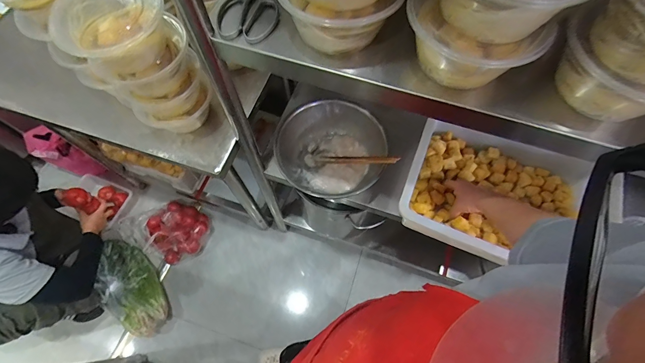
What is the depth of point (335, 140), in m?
0.788
